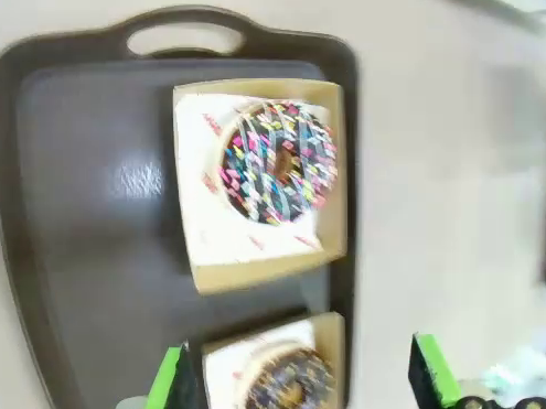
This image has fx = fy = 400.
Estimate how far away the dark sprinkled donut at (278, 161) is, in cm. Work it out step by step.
Physical span ≈ 9.2 cm
Edge pixels: (260, 222), (300, 103)
Apparent span = √((300 − 260)² + (222 − 103)²) = 126 px
Distance = focal length × physical span ÷ apparent span = 400 × 9.2 ÷ 126 = 29.2 cm
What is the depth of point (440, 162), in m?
0.435
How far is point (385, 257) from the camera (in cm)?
42.0
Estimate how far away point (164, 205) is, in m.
0.288
